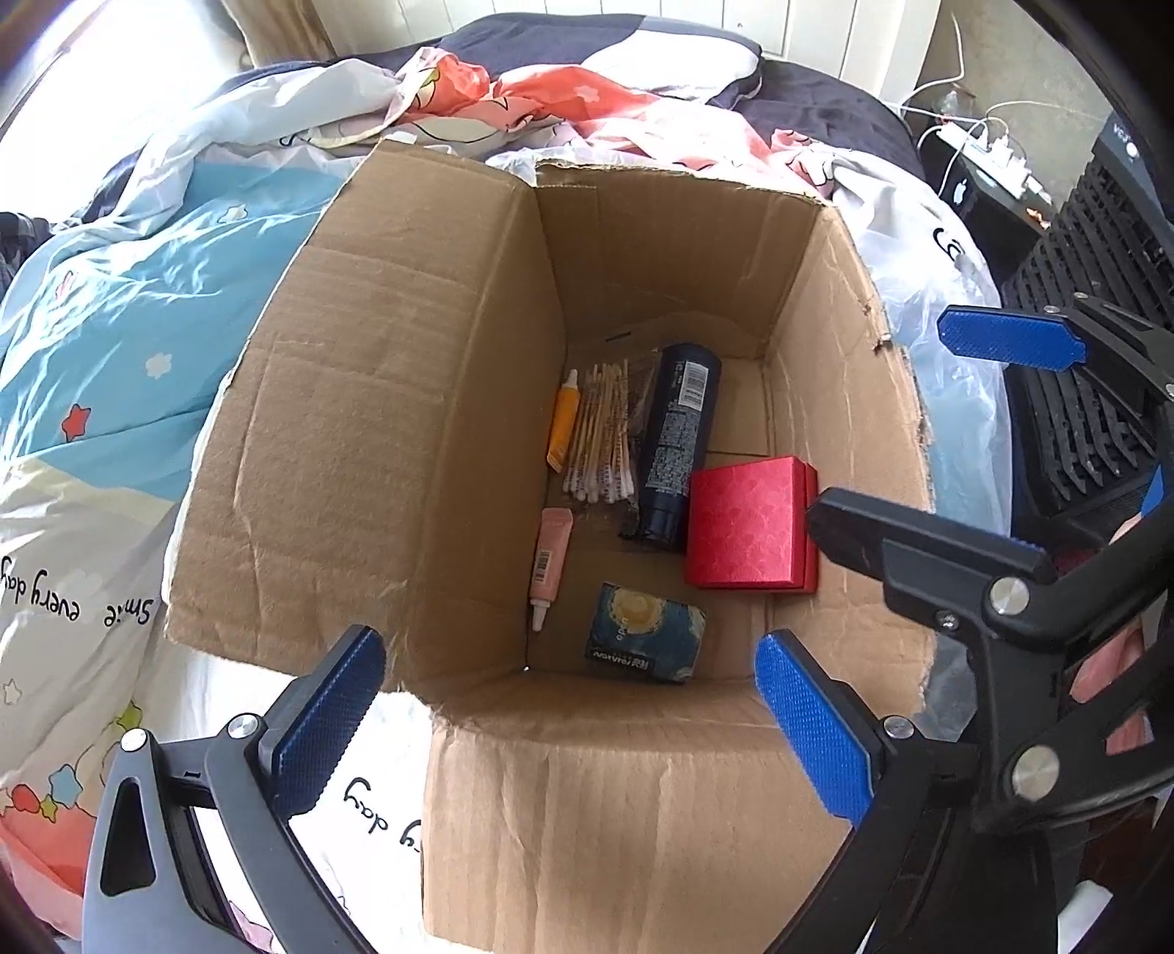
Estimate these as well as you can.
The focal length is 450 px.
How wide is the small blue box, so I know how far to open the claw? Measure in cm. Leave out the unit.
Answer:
4.6
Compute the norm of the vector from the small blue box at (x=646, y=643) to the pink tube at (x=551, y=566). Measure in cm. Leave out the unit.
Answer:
7.3
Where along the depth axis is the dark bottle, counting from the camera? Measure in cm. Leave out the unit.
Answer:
26.8
